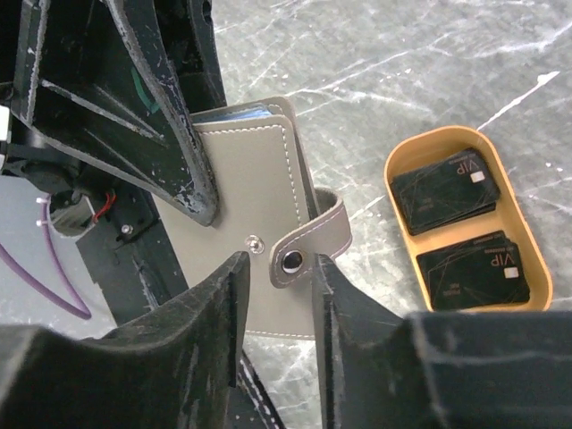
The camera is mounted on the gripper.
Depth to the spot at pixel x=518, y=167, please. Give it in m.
0.375 meters or so.

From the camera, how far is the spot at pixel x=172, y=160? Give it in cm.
It's 15.5 centimeters away.

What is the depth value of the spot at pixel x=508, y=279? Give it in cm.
I'd estimate 35.1 centimeters.

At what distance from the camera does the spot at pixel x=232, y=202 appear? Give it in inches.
The camera is 6.3 inches from the spot at pixel x=232, y=202.

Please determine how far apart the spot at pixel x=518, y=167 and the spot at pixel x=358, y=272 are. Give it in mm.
I get 189 millimeters.

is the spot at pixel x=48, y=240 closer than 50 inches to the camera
yes

